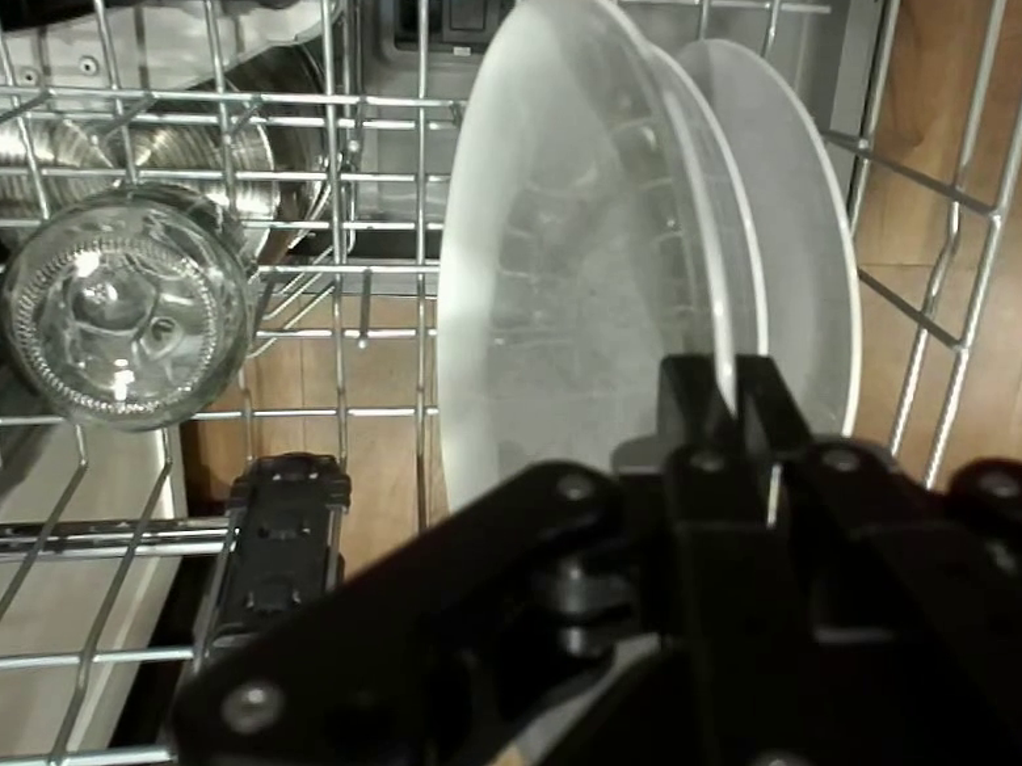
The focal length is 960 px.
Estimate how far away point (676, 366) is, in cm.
16.3
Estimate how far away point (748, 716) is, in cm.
7.5
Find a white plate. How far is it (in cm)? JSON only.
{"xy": [804, 240], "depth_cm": 32.2}
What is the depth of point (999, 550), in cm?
11.5
